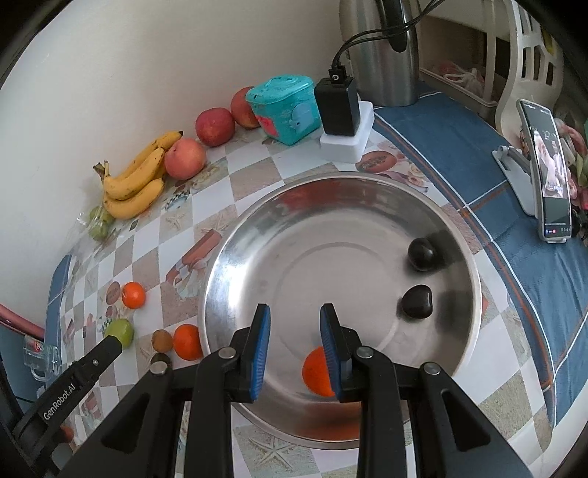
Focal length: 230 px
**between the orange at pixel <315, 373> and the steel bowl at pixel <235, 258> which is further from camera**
the steel bowl

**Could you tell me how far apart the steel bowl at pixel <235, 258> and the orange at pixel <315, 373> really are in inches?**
5.2 inches

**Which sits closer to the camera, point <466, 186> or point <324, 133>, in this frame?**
point <466, 186>

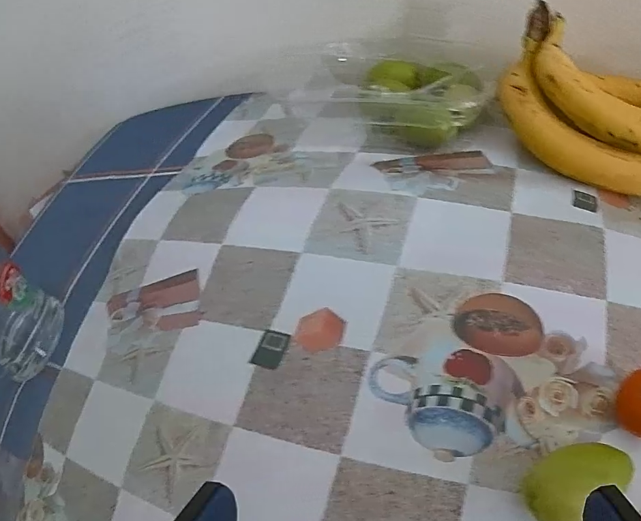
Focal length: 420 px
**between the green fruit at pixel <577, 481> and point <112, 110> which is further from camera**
point <112, 110>

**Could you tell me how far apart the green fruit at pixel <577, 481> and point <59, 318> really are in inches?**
15.9 inches

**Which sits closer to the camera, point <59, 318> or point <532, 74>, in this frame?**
point <532, 74>

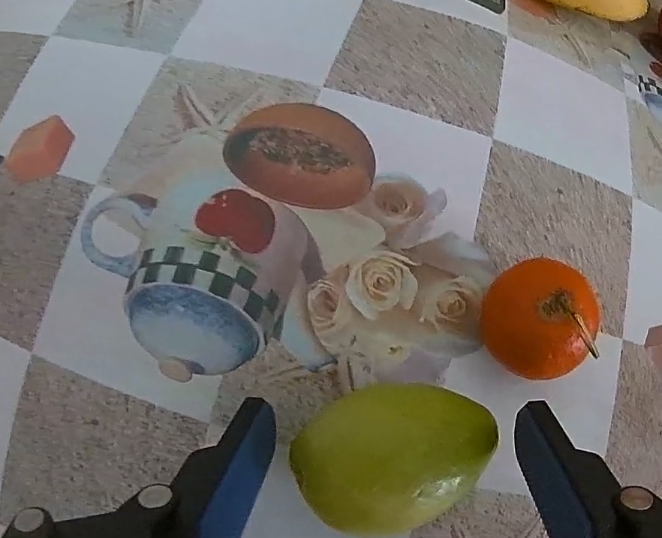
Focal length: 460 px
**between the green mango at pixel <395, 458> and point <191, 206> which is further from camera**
point <191, 206>

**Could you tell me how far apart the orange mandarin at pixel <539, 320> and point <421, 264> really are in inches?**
1.8 inches

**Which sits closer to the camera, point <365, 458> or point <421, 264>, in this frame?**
point <365, 458>

